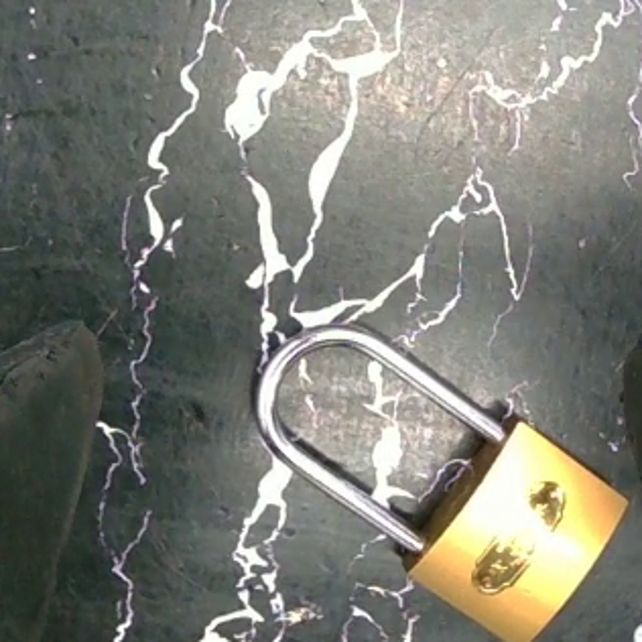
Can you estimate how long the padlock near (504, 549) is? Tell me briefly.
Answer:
It's 11.5 cm long.
